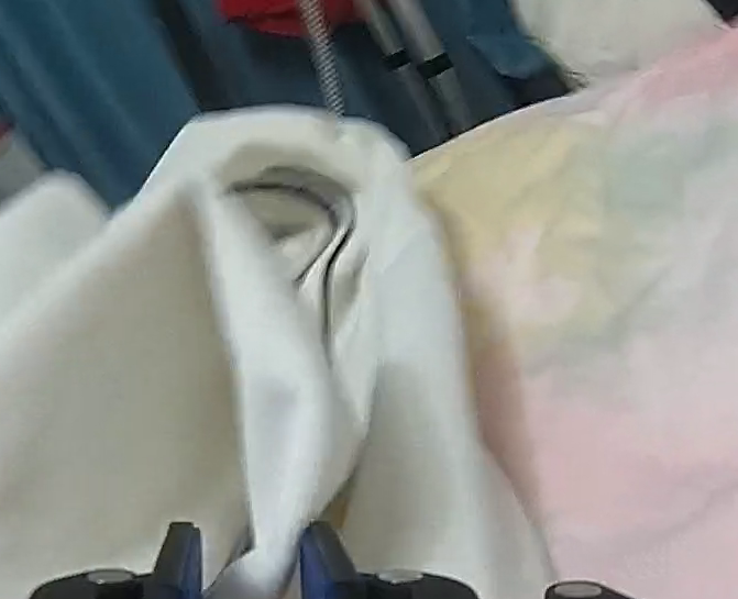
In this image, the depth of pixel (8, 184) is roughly 1.70 m.
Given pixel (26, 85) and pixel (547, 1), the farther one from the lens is pixel (26, 85).
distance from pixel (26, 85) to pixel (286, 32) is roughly 0.68 m
